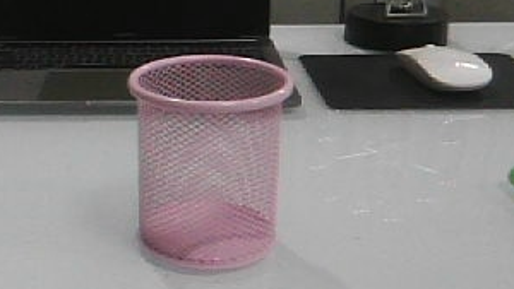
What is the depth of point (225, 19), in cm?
87.9
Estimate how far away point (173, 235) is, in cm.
45.9
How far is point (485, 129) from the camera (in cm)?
67.2
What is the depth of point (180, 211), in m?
0.449
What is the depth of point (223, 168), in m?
0.436
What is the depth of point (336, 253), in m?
0.483
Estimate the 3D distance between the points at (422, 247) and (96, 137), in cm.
27.4
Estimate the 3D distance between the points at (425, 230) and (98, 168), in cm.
22.9
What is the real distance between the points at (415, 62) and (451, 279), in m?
0.340
